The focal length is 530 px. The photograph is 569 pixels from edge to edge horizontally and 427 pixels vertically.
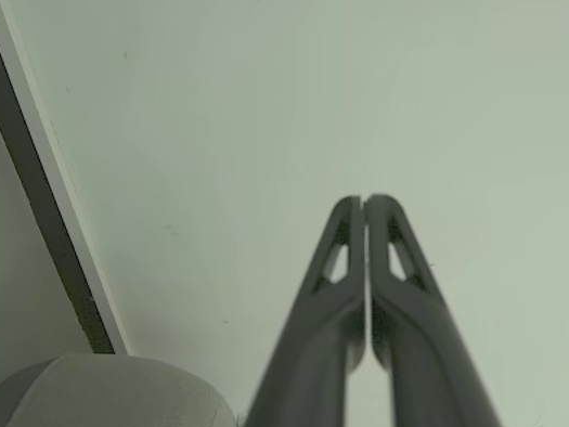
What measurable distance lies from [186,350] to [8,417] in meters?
0.38

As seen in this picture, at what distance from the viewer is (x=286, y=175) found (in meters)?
0.76

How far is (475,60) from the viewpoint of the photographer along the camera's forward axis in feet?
2.02

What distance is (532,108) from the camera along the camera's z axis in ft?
2.10

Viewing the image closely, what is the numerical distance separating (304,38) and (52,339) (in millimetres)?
650

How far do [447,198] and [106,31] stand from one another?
1.644ft

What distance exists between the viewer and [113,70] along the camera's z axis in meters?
0.69

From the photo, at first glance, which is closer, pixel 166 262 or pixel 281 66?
pixel 281 66

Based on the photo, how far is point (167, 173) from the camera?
78.2 centimetres

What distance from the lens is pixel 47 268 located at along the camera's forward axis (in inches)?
35.60

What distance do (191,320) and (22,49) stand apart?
512 millimetres

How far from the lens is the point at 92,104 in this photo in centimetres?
72.9

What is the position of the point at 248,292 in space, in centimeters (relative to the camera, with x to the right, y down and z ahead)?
(-5.6, 12.9, 90.9)

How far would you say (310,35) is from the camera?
62.6 centimetres

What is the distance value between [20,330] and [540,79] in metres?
0.82

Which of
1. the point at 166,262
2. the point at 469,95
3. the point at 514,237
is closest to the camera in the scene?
the point at 469,95

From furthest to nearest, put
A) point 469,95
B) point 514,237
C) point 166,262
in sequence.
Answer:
point 166,262 → point 514,237 → point 469,95

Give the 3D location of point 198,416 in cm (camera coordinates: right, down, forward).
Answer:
(-10.1, 24.6, 68.1)

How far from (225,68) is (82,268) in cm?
43.5

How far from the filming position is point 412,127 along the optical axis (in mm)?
682

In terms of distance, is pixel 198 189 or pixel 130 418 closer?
pixel 130 418

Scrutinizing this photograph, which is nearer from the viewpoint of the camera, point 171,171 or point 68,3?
point 68,3

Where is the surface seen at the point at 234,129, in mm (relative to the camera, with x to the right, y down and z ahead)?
(-65, -114, 722)
